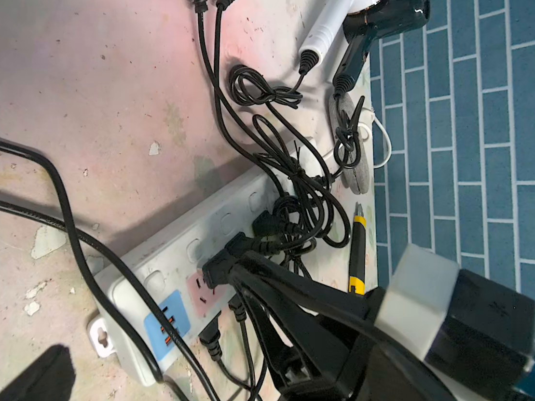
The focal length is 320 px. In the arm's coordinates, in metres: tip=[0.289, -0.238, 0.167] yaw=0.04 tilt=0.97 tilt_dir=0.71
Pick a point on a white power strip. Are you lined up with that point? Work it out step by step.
White power strip: at (167, 260)
Where the gripper would land if lowered straight down: (32, 267)
Offset right in the picture: about 0.076 m
Offset up in the picture: about -0.003 m
Picture right, in the arm's axes = (cos(yaw), sin(yaw)) = (cos(0.04), sin(0.04)) = (0.999, 0.040)
Picture up, in the arm's axes = (-sin(yaw), cos(yaw)) = (-0.040, 0.999)
Move = offset right * picture right + offset up * picture up = 0.076 * (0.999, 0.040) + (-0.003) * (-0.040, 0.999) = (0.076, 0.000) m
Target = tip + move = (0.289, -0.238) + (0.076, 0.000) = (0.365, -0.238) m
Distance to move = sqrt(0.076^2 + 0.000^2) = 0.076 m
Lined up (within 0.02 m)? 0.076 >= 0.02, so no
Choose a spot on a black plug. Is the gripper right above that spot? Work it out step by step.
Black plug: at (209, 337)
Where the gripper would land if lowered straight down: (32, 267)
Offset right in the picture: about 0.132 m
Offset up in the picture: about -0.073 m
Picture right, in the arm's axes = (cos(yaw), sin(yaw)) = (cos(0.04), sin(0.04)) = (0.999, 0.040)
Picture up, in the arm's axes = (-sin(yaw), cos(yaw)) = (-0.040, 0.999)
Move = offset right * picture right + offset up * picture up = 0.132 * (0.999, 0.040) + (-0.073) * (-0.040, 0.999) = (0.135, -0.068) m
Target = tip + move = (0.289, -0.238) + (0.135, -0.068) = (0.424, -0.306) m
Distance to move = sqrt(0.135^2 + (-0.068)^2) = 0.151 m
Lined up (within 0.02 m)? 0.151 >= 0.02, so no
